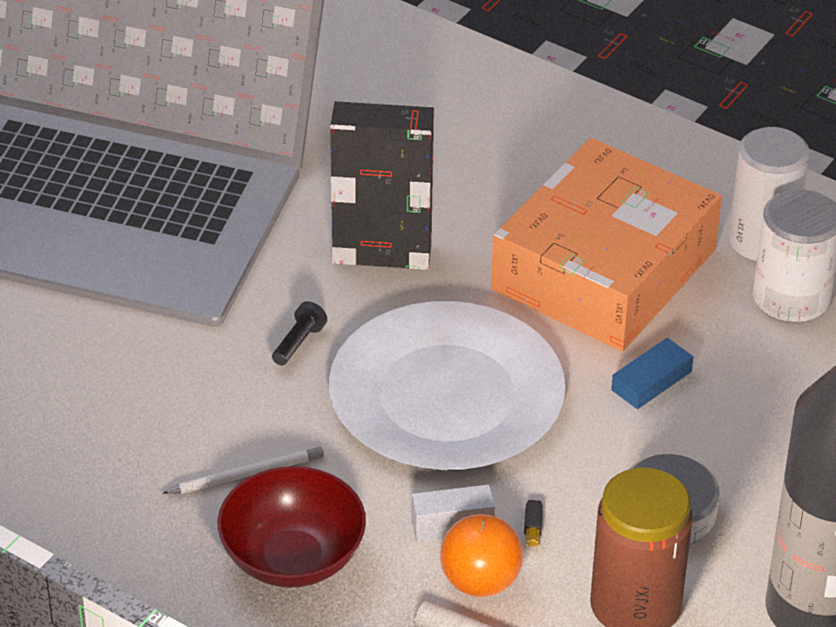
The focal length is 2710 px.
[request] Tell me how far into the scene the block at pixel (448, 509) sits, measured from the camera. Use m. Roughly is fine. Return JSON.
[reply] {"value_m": 2.3}
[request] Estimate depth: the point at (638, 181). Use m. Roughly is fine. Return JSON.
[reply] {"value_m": 2.6}
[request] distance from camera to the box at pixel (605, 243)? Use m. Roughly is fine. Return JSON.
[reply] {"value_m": 2.5}
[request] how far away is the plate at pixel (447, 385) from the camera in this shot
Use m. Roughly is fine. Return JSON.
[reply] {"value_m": 2.5}
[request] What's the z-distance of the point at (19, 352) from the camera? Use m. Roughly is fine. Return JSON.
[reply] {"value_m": 2.5}
